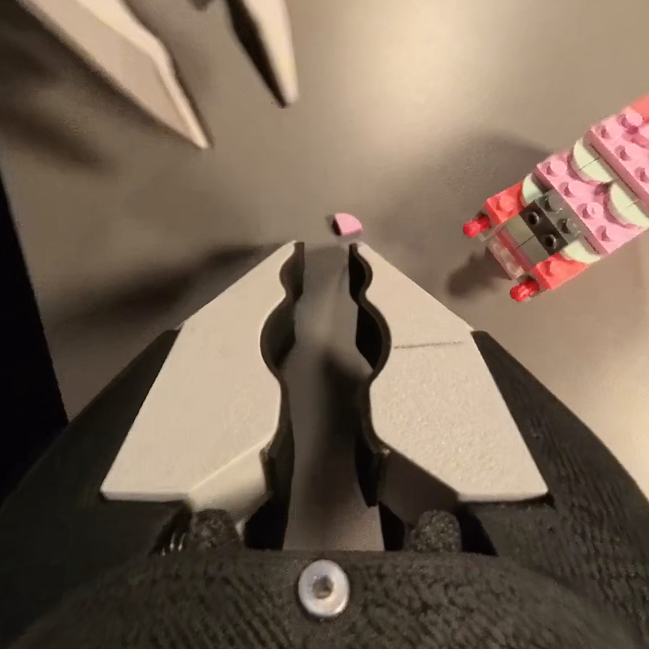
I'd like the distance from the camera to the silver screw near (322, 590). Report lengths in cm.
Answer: Its depth is about 5.7 cm.
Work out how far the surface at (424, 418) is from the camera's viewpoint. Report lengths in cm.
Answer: 7.7 cm.
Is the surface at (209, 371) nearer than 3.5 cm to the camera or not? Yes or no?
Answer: No.
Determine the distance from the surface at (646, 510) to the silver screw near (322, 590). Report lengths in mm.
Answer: 47 mm
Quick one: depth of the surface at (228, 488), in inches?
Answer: Close to 2.7 in.
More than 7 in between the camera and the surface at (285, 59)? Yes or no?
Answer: No.
